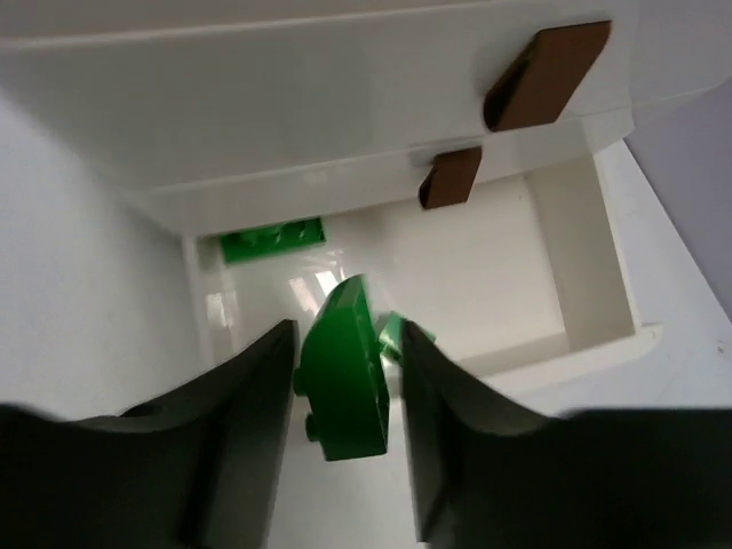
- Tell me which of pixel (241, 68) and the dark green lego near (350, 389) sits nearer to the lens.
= pixel (241, 68)
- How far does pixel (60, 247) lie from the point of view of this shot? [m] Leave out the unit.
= 0.281
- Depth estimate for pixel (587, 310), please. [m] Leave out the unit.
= 0.304
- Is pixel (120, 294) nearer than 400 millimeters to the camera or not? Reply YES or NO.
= YES.
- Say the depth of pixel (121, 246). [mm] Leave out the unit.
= 287
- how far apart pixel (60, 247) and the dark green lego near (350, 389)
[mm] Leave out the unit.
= 247
